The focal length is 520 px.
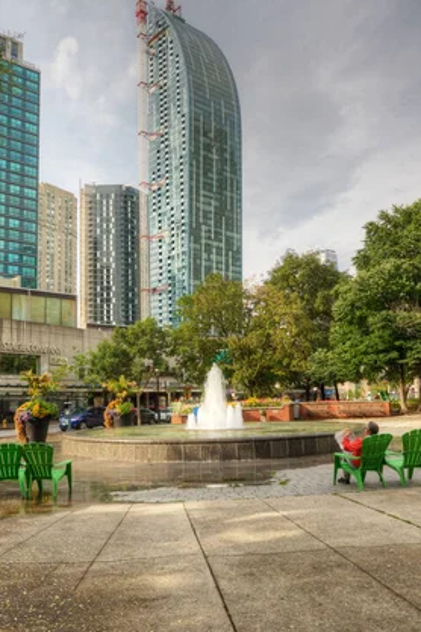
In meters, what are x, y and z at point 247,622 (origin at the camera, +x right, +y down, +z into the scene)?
(0.26, 2.16, 3.55)

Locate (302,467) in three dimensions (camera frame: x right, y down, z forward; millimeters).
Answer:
(2146, 3588, 12026)

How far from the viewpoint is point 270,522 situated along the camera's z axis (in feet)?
21.3

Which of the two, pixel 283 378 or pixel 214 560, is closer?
pixel 214 560

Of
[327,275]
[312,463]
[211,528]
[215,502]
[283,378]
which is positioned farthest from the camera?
[327,275]

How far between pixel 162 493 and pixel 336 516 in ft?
11.6

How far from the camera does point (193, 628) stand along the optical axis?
11.4ft

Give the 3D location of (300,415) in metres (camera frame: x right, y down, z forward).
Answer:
(5.85, 6.51, 33.50)

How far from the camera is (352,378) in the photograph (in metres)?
40.3

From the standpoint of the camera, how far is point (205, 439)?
524 inches

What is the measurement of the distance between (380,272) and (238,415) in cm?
1876

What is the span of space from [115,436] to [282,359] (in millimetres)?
25343

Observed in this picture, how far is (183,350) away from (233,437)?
3512 cm

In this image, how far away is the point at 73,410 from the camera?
2320 inches

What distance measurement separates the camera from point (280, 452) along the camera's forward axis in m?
13.7

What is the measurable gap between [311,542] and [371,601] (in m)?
1.68

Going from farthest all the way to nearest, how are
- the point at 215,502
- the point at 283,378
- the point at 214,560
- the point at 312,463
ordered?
the point at 283,378 > the point at 312,463 > the point at 215,502 > the point at 214,560

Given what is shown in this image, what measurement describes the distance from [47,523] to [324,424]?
58.0 ft

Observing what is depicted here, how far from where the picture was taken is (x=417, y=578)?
4.40 metres

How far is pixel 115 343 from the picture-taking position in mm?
52149

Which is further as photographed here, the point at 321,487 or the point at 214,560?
the point at 321,487

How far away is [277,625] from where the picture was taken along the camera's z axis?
350 centimetres

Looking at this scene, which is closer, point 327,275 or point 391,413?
point 391,413
